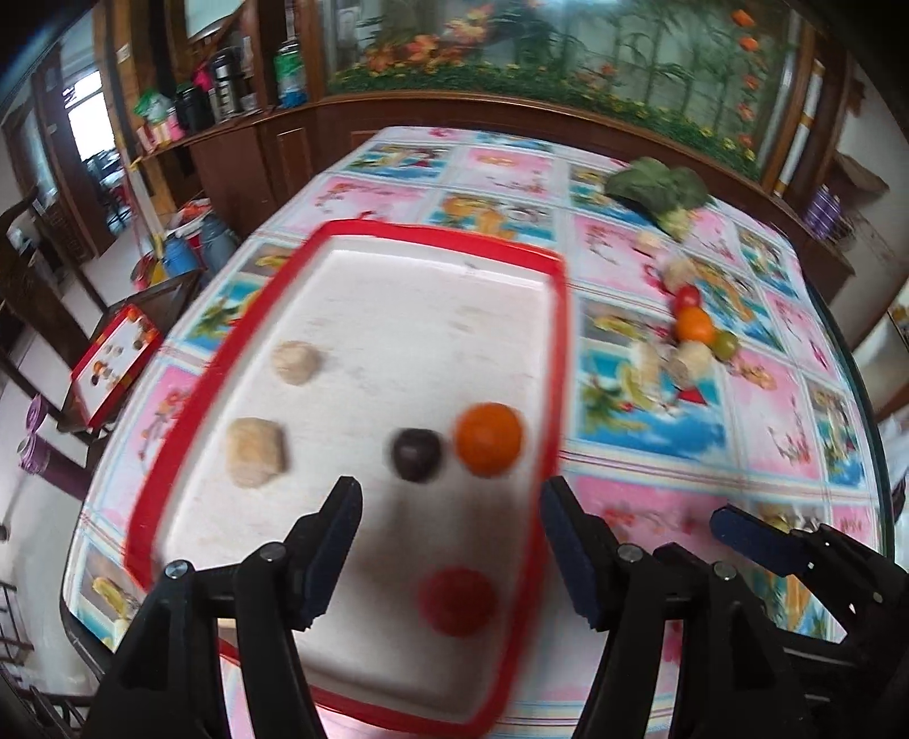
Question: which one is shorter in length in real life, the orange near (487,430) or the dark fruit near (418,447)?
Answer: The dark fruit.

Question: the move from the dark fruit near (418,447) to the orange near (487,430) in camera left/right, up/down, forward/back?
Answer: 1.2 inches to the right / 0.3 inches up / 0.0 inches back.

